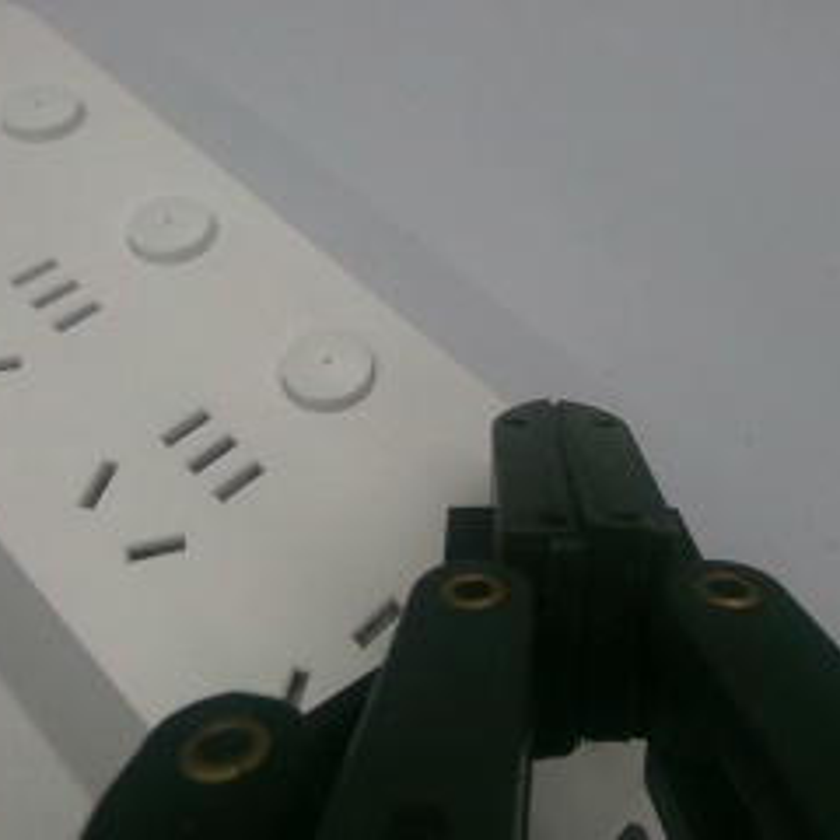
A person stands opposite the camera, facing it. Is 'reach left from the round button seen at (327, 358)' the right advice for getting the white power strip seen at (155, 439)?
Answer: no
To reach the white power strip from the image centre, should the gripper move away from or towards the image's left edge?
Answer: towards
